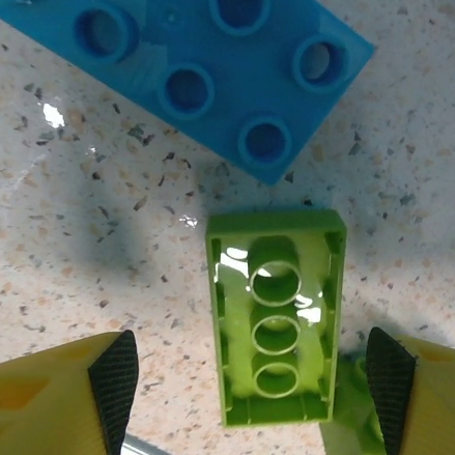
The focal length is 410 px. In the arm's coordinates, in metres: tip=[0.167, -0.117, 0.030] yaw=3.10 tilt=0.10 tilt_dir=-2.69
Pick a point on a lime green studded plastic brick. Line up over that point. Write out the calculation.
Lime green studded plastic brick: at (276, 263)
Spot straight below the gripper: (249, 317)
Error right in the picture ~ 0.006 m
Error up in the picture ~ 0.018 m
Picture right, in the arm's axes = (cos(yaw), sin(yaw)) = (cos(3.10), sin(3.10)) = (-0.999, 0.042)
Picture up, in the arm's axes = (-sin(yaw), cos(yaw)) = (-0.042, -0.999)
Move = error right * picture right + error up * picture up = 0.006 * (-0.999, 0.042) + 0.018 * (-0.042, -0.999) = (-0.007, -0.018) m
Target = tip + move = (0.167, -0.117) + (-0.007, -0.018) = (0.160, -0.135) m
Distance to move = sqrt((-0.007)**2 + (-0.018)**2) = 0.019 m
Lined up before moving (within 0.02 m)? 0.019 < 0.02, so yes
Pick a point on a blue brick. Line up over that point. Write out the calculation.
Blue brick: at (214, 43)
Spot straight below the gripper: (249, 317)
Error right in the picture ~ -0.006 m
Error up in the picture ~ 0.067 m
Picture right, in the arm's axes = (cos(yaw), sin(yaw)) = (cos(3.10), sin(3.10)) = (-0.999, 0.042)
Picture up, in the arm's axes = (-sin(yaw), cos(yaw)) = (-0.042, -0.999)
Move = error right * picture right + error up * picture up = -0.006 * (-0.999, 0.042) + 0.067 * (-0.042, -0.999) = (0.003, -0.067) m
Target = tip + move = (0.167, -0.117) + (0.003, -0.067) = (0.170, -0.184) m
Distance to move = sqrt(0.003**2 + (-0.067)**2) = 0.067 m
Lined up before moving (within 0.02 m)? 0.067 >= 0.02, so no
